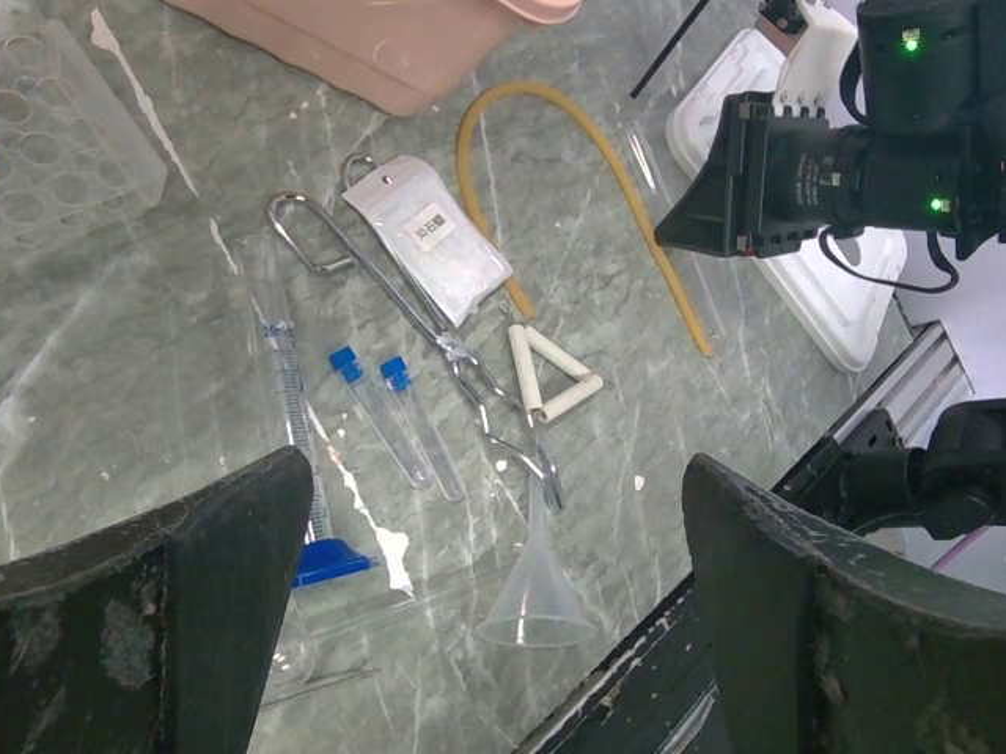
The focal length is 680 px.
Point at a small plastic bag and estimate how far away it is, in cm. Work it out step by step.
Location: (437, 244)
Edge pixels: (375, 168), (483, 299)
Apparent span = sqrt((483 - 375)^2 + (299 - 168)^2) = 170 px
Physical span: about 9.6 cm
Depth = focal length * physical span / apparent span = 680 * 9.6 / 170 = 38.4 cm
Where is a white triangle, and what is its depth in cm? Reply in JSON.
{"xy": [530, 344], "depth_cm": 42.0}
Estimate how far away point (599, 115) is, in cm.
50.9
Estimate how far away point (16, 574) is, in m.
0.08
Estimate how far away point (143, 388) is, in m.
0.30
